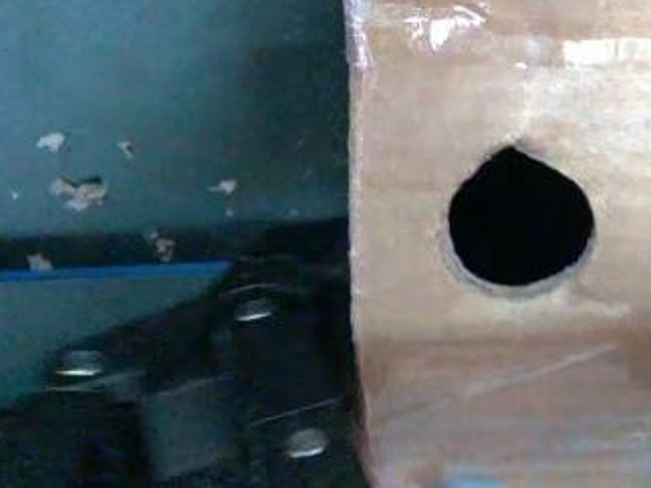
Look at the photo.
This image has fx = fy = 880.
[INFO] the point at 81,17 depth estimate: 225 millimeters
[INFO] the point at 95,194 ↔ the point at 81,17 distance: 46 millimeters
[INFO] depth reading for the point at 254,31: 226 millimeters
[INFO] 3D distance between the point at 254,31 and the point at 87,111: 47 millimeters
[INFO] the point at 87,111 depth (from camera): 234 millimeters
